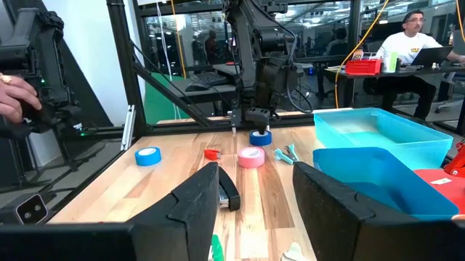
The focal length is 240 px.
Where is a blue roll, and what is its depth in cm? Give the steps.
Location: (147, 155)
Edges: (135, 156), (160, 156)
Apparent size = 160 - 135 = 25 px
Real size ≈ 5.9 cm
Distance = focal length × real size / apparent size = 240 × 5.9 / 25 = 56.6 cm
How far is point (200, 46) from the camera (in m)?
3.47
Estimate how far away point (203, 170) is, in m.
0.10
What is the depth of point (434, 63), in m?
2.25
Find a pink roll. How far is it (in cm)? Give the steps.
Location: (252, 153)
Edges: (238, 157), (264, 157)
Apparent size = 264 - 238 = 26 px
Real size ≈ 5.9 cm
Distance = focal length × real size / apparent size = 240 × 5.9 / 26 = 54.5 cm
